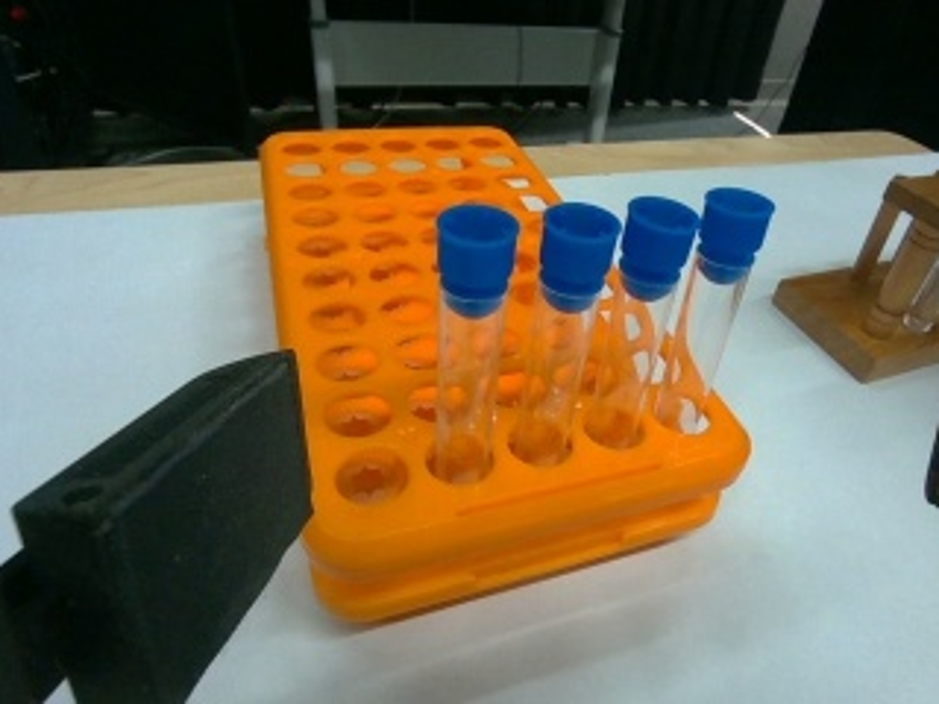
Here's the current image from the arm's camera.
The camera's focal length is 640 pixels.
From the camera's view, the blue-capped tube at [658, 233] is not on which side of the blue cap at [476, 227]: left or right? Left.
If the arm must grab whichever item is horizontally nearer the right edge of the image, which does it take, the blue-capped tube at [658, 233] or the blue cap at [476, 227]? The blue-capped tube.
